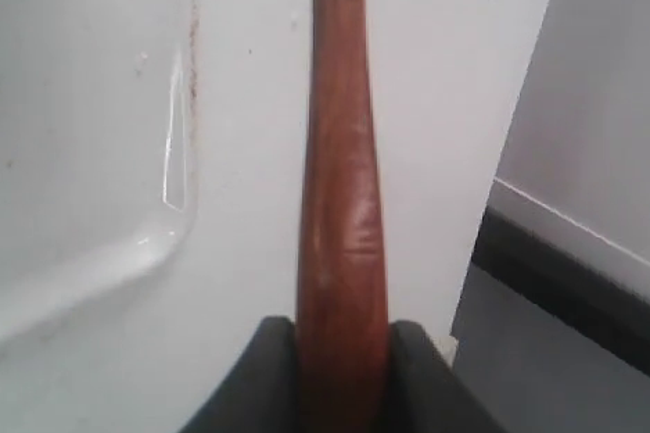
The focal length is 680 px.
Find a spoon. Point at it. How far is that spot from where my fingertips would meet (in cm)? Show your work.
Where the fingertips would meet: at (338, 399), depth: about 12.0 cm
Spoon: at (341, 165), depth: about 10.9 cm
Forward = object depth - fingertip depth = 10.9 - 12.0 = -1.1 cm
Right of the fingertips: about 0.0 cm
Down from the fingertips: about -4.0 cm
Straight-line distance = sqrt(forward^2 + right^2 + down^2) = sqrt((-1.1)^2 + 0.0^2 + (-4.0)^2) = 4.1 cm
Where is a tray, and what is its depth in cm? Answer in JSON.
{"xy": [40, 124], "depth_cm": 25.1}
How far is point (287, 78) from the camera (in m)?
0.337
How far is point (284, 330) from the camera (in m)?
0.112
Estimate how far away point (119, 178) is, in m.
0.288
